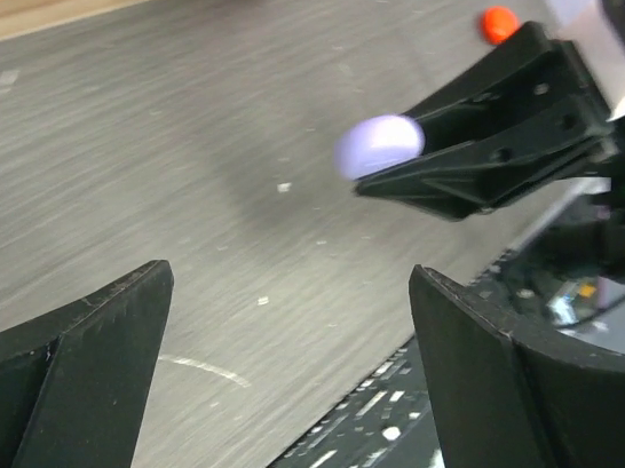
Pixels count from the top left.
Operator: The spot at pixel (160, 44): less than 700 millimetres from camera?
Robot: Yes.
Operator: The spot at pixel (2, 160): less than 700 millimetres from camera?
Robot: Yes.
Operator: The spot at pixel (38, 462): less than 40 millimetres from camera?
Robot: No.
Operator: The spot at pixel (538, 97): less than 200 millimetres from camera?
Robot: No.
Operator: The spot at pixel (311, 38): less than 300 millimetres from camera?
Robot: No.
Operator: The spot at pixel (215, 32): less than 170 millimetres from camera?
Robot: No.
